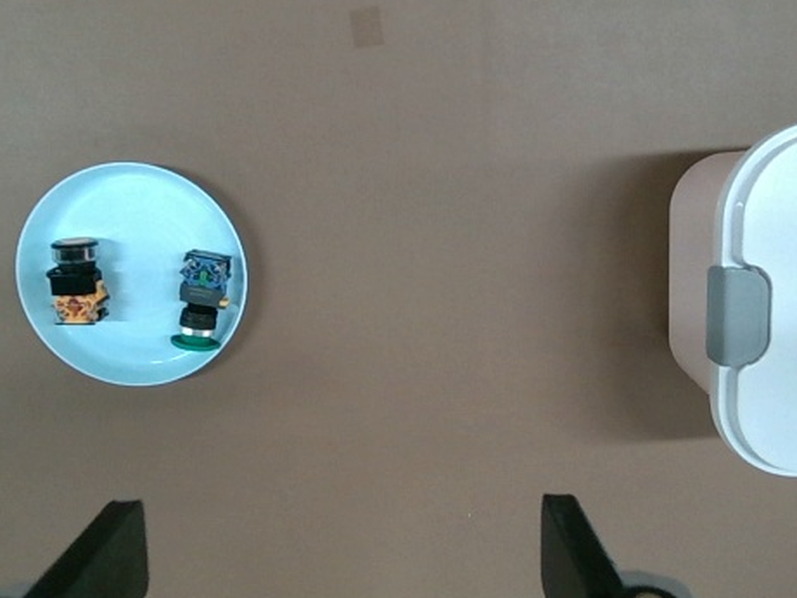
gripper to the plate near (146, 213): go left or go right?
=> Left
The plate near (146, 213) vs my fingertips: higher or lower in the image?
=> Higher
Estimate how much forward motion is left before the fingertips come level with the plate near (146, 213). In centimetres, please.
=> 39.3 cm
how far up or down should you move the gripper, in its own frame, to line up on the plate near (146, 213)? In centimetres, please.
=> Up: 6.6 cm
